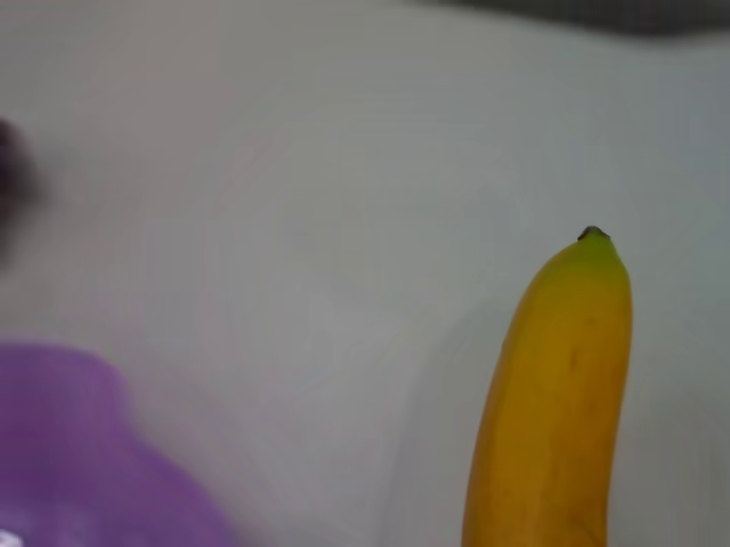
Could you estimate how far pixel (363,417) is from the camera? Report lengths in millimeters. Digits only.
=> 272
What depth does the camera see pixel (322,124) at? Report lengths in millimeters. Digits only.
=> 379
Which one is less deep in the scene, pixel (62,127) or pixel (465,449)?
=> pixel (465,449)
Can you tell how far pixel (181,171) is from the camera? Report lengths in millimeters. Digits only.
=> 365
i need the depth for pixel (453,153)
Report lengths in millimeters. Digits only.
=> 357
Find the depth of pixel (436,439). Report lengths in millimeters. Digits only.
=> 264
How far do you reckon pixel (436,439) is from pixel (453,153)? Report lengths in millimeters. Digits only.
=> 157
